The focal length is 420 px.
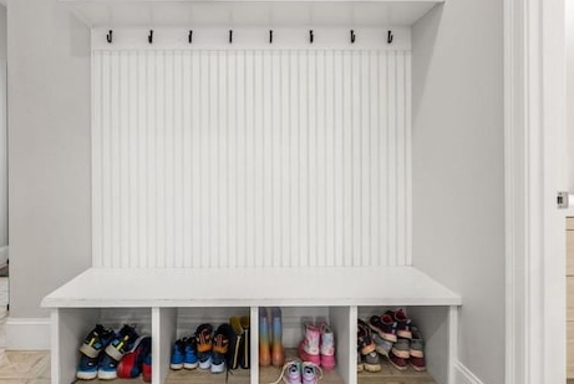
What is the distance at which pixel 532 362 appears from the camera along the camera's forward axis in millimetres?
1431

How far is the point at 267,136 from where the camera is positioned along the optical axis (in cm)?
218

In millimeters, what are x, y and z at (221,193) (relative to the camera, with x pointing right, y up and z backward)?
(-348, -7, -2178)

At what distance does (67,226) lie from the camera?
214 cm

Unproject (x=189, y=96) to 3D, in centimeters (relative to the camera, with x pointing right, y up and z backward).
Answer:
(-51, 50, -212)

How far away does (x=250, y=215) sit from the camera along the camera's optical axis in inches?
86.6

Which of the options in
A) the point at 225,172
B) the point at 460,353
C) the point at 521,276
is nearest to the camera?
the point at 521,276

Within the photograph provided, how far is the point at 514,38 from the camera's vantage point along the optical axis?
139cm

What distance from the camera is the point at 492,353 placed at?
1.60 metres

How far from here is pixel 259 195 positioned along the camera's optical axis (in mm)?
2197

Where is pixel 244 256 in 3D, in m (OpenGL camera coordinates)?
(-0.23, -0.33, -2.21)

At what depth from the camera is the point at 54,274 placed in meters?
2.16

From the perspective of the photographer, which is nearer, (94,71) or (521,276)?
(521,276)

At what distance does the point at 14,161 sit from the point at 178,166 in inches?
34.2

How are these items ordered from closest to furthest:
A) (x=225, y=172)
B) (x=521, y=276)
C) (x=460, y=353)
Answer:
(x=521, y=276) → (x=460, y=353) → (x=225, y=172)

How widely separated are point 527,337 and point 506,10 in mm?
1055

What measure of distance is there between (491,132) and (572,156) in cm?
112

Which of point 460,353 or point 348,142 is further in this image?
point 348,142

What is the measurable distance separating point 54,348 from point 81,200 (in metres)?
0.74

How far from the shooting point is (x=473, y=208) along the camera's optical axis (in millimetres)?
1700

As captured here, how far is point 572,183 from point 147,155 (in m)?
2.23

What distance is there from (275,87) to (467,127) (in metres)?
0.94
